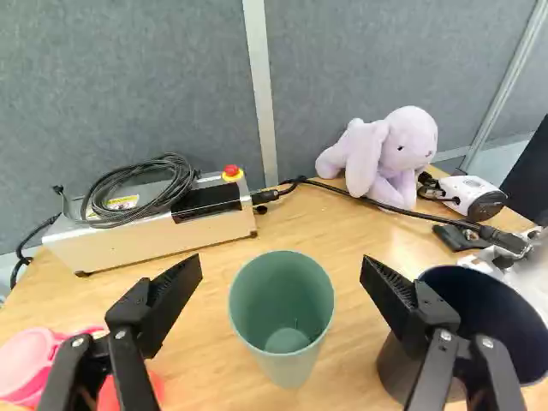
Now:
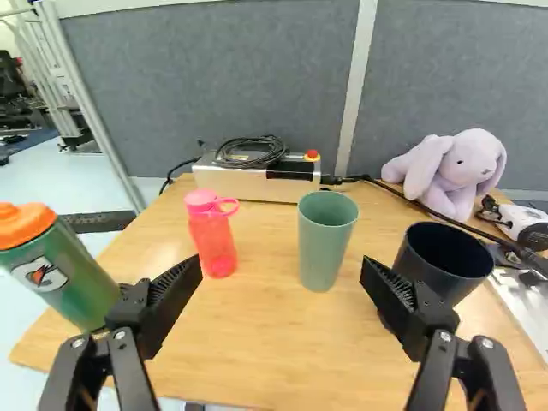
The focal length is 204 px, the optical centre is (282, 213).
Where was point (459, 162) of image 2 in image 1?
[399, 148]
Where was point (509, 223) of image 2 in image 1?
[456, 198]
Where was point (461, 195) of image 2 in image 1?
[404, 180]
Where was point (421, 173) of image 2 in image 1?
[364, 167]
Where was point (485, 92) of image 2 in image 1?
[396, 63]
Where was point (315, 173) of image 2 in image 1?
[243, 198]
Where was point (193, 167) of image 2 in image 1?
[47, 239]
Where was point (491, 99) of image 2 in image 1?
[402, 70]
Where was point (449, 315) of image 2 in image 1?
on the gripper
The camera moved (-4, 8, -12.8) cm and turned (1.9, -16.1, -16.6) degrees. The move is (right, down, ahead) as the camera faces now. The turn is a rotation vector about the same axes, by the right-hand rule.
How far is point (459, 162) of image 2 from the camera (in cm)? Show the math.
Same point in image 1: (399, 148)
Lens distortion: small
With the camera's turn undone = (399, 148) rotated by (-1.9, 16.1, 16.6) degrees = (509, 194)
Disparity in x = 509 - 459 = 50 px
Pixels from centre = 509 - 282 = 227 px
Depth = (focal length * move right - pixels from centre * move ahead) / disparity = (204 * (-4) - 227 * (-12.8)) / 50 = (-816 - (-2905.6)) / 50 = 2089.6 / 50 = 41.8 cm
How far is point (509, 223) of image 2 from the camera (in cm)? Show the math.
Same point in image 1: (456, 198)
Lens distortion: too large to triangulate
Estimated depth ~ 43.3 cm
